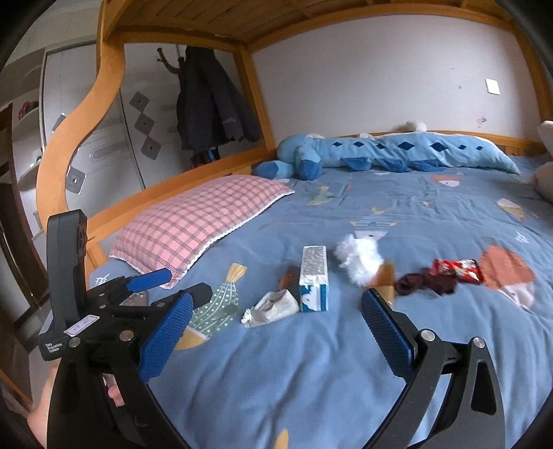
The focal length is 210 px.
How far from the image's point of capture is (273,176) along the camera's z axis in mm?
1104

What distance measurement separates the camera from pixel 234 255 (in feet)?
1.565

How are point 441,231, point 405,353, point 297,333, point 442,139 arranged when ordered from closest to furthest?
point 405,353 < point 297,333 < point 441,231 < point 442,139

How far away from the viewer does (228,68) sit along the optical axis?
1079mm

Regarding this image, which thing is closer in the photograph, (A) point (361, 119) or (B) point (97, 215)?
(B) point (97, 215)

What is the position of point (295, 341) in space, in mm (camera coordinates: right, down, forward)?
(27, 144, 253)

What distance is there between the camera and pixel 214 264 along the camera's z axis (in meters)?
0.456

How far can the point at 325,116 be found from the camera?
3.685 feet

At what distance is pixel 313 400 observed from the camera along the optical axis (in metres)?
0.171

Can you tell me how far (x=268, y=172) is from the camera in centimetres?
110.9

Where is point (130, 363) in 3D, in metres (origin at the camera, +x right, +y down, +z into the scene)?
(-0.051, 0.047, 0.051)

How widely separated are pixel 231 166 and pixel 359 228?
0.809 m

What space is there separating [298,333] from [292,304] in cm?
4.2

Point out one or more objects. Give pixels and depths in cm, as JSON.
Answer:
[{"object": "blue bedspread", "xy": [311, 362], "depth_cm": 21.8}, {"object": "long blue plush", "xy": [380, 152], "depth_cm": 91.0}, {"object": "dark red crumpled wrapper", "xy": [425, 284], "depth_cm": 25.2}, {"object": "white tissue wad", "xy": [361, 259], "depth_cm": 32.1}, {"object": "crumpled grey-white wrapper", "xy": [272, 307], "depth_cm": 27.9}, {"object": "red snack packet", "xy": [456, 269], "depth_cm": 24.2}]

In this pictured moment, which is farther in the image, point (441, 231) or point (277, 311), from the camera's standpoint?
point (441, 231)

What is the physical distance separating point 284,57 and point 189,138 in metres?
0.810

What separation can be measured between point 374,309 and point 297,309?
206mm

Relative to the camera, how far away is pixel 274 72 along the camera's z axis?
111.6cm
